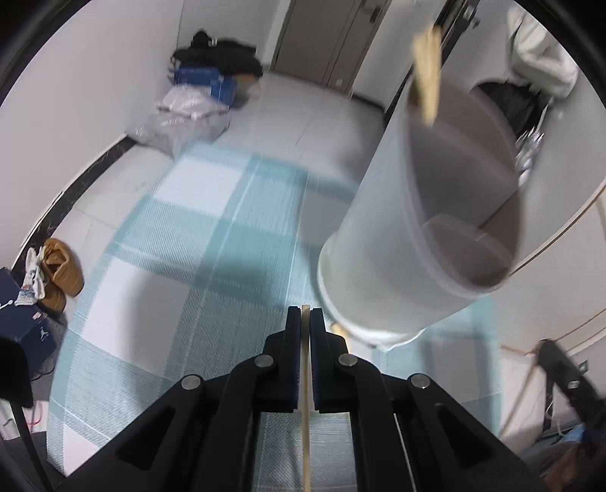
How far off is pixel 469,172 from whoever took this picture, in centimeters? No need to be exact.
approximately 11cm
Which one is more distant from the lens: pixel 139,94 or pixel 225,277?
pixel 139,94
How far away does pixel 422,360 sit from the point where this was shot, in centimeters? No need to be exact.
approximately 18cm
